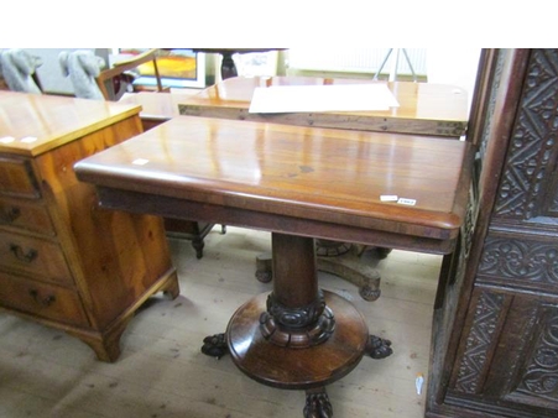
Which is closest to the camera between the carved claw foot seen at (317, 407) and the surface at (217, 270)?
carved claw foot seen at (317, 407)

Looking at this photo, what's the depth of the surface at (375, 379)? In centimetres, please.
173

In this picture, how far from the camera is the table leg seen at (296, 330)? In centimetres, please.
166

